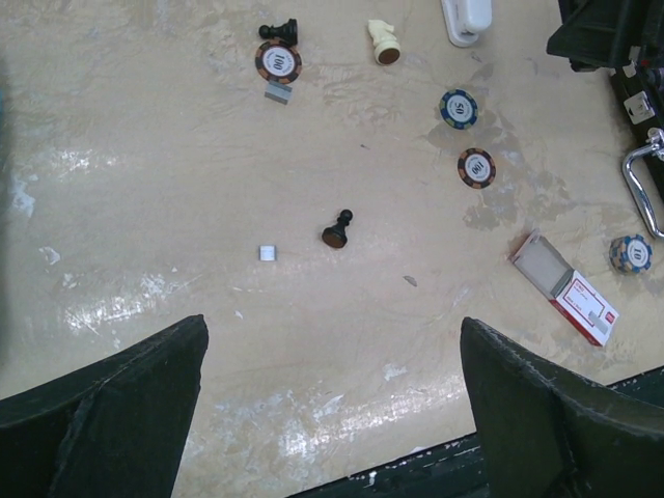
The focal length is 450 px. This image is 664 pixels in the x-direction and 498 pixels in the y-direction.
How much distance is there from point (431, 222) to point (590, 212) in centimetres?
18.4

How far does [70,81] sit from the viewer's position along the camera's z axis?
0.35m

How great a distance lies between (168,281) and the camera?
34.1 cm

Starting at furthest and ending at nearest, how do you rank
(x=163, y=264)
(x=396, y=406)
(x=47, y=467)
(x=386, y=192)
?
1. (x=386, y=192)
2. (x=396, y=406)
3. (x=163, y=264)
4. (x=47, y=467)

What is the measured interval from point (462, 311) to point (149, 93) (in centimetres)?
31.7

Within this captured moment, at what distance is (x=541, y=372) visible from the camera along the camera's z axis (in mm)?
93

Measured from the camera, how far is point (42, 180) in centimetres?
33.1

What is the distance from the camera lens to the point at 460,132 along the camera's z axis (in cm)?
42.0

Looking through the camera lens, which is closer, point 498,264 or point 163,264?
point 163,264

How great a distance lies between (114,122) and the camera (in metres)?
0.35

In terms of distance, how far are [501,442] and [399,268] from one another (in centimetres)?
28.3

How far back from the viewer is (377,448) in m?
0.36

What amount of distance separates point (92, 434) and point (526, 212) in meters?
0.42

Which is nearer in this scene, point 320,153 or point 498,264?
point 320,153

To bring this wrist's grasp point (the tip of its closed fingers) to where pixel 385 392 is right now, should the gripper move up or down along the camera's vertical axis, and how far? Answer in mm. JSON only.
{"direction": "down", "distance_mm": 94}

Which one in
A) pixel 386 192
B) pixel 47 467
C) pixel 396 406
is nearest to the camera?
pixel 47 467

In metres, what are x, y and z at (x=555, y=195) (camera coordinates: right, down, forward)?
(0.226, -0.054, 0.436)

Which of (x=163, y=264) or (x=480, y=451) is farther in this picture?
(x=480, y=451)

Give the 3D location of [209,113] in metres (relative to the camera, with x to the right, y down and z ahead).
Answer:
(-0.099, -0.109, 0.367)

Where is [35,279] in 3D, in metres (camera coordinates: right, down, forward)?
(-0.207, 0.021, 0.321)

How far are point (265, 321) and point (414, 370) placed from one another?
133 mm

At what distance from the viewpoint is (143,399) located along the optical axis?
0.10 m

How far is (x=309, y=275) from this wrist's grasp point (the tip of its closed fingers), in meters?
0.22

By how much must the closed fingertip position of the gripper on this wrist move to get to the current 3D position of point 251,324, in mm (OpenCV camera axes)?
(-63, 33, 202)

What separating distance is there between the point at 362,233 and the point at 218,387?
0.17 m

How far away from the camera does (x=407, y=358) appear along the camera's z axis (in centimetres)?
37.5

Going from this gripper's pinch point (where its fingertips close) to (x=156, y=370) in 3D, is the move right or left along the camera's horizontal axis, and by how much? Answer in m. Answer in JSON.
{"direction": "left", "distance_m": 0.043}
